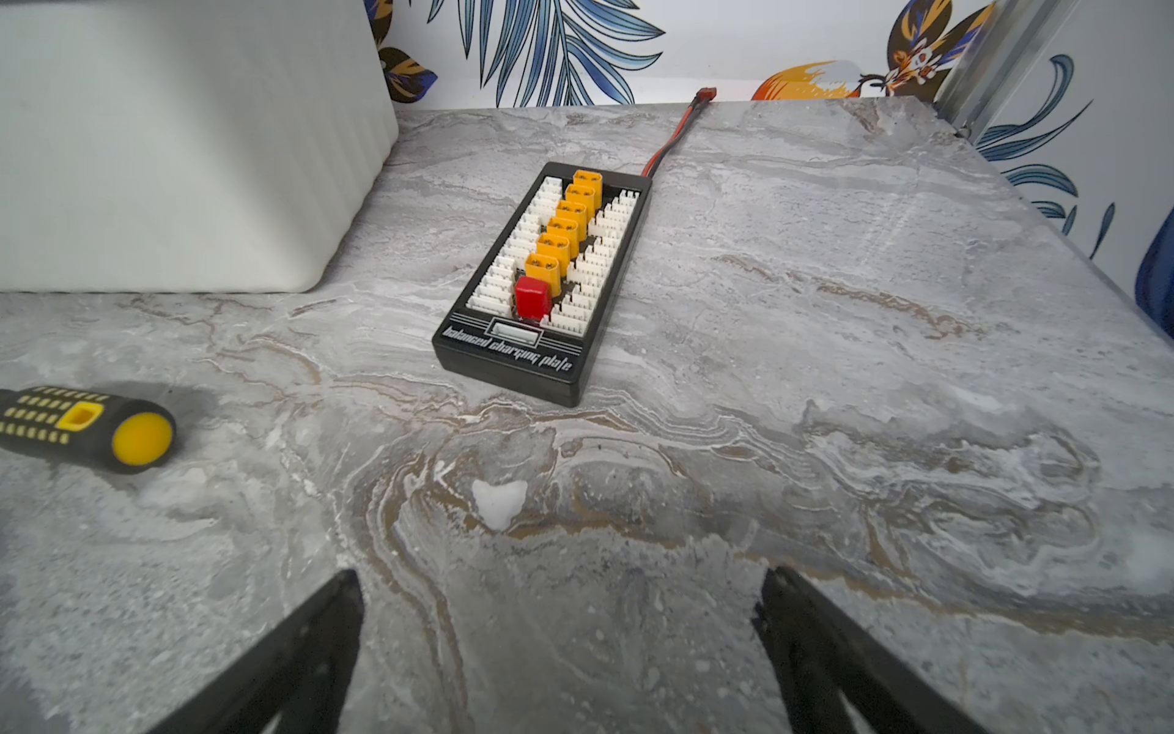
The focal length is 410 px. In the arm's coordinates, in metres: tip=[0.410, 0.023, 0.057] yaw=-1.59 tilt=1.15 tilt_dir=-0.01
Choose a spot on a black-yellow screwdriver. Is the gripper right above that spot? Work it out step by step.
Black-yellow screwdriver: at (83, 426)
Spot straight below the gripper: (574, 626)
Gap right in the picture ≈ -0.175 m
Gap up in the picture ≈ 0.053 m
Picture right, in the arm's axes = (cos(yaw), sin(yaw)) = (cos(-1.59), sin(-1.59)) = (-0.019, -1.000)
Picture up, in the arm's axes = (-sin(yaw), cos(yaw)) = (1.000, -0.019)
Move = gap right * picture right + gap up * picture up = -0.175 * (-0.019, -1.000) + 0.053 * (1.000, -0.019) = (0.056, 0.174) m
New position = tip + move = (0.410, 0.023) + (0.056, 0.174) = (0.466, 0.197) m
Length of the move = sqrt(0.056^2 + 0.174^2) = 0.183 m
Lined up (within 0.02 m)? 0.183 >= 0.02, so no
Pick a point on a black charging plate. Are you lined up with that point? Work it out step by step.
Black charging plate: at (546, 286)
Spot straight below the gripper: (574, 626)
Gap right in the picture ≈ -0.012 m
Gap up in the picture ≈ 0.120 m
Picture right, in the arm's axes = (cos(yaw), sin(yaw)) = (cos(-1.59), sin(-1.59)) = (-0.019, -1.000)
Picture up, in the arm's axes = (-sin(yaw), cos(yaw)) = (1.000, -0.019)
Move = gap right * picture right + gap up * picture up = -0.012 * (-0.019, -1.000) + 0.120 * (1.000, -0.019) = (0.120, 0.010) m
New position = tip + move = (0.410, 0.023) + (0.120, 0.010) = (0.530, 0.033) m
Length of the move = sqrt(0.120^2 + 0.010^2) = 0.120 m
Lined up (within 0.02 m)? 0.120 >= 0.02, so no
